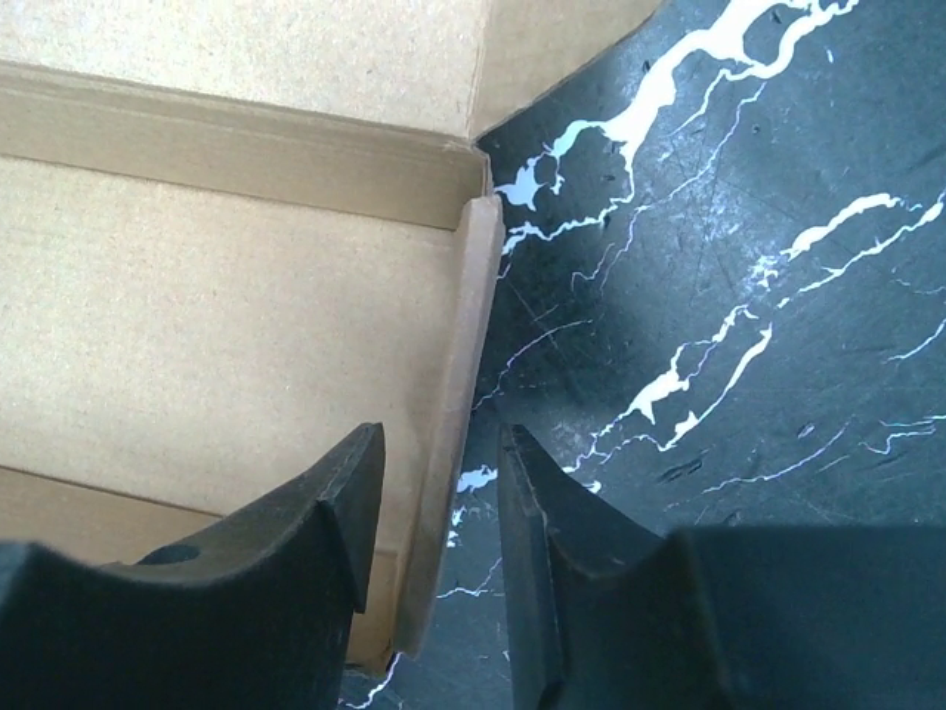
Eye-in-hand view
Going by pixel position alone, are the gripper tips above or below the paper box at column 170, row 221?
below
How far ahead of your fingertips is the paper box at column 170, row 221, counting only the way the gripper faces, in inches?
2.2
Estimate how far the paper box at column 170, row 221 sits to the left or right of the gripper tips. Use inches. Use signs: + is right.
-2.8
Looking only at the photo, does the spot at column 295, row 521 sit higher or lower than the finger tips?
lower
